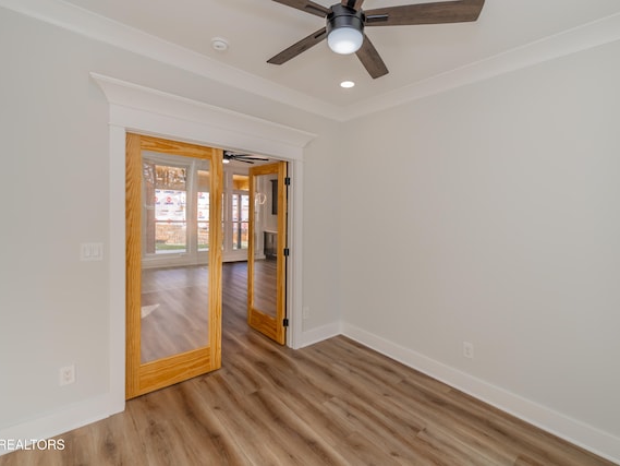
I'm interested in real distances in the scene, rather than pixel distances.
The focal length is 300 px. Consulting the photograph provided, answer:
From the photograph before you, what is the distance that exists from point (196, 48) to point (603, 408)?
3.97 metres

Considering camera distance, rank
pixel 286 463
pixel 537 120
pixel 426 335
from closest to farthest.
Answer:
pixel 286 463 → pixel 537 120 → pixel 426 335

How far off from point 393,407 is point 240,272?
5.52 m

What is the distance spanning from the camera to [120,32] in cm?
216

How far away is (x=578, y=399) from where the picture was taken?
2058 mm

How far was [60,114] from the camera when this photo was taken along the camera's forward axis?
78.9 inches

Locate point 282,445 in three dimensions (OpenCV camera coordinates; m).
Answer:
(-0.18, 1.44, 2.01)

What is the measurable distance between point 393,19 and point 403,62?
3.51ft

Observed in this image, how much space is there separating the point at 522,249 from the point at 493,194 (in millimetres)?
496

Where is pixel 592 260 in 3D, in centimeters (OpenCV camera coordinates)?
(194, 19, 200)

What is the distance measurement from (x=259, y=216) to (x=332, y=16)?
3399 mm

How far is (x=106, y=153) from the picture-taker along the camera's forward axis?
2.17 m

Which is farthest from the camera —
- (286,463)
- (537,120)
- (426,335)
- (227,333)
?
(227,333)

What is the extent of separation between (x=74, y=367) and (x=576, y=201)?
3.73 metres

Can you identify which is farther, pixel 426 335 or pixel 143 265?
pixel 426 335

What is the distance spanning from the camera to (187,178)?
8.99 ft

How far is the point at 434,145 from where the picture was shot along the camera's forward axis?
2847 millimetres

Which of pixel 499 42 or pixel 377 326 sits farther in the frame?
pixel 377 326

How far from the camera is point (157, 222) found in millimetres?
2603

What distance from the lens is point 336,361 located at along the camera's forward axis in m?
3.15

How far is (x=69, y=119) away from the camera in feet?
6.67

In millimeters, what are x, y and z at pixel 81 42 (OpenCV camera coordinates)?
(-1570, -1310, 2062)

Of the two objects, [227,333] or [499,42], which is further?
[227,333]
